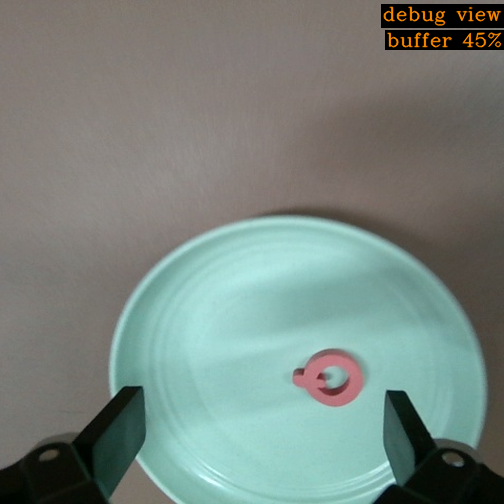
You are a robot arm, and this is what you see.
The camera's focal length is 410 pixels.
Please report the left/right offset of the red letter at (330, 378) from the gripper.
3.3cm to the right
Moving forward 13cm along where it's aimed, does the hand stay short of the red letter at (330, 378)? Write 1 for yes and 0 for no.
0
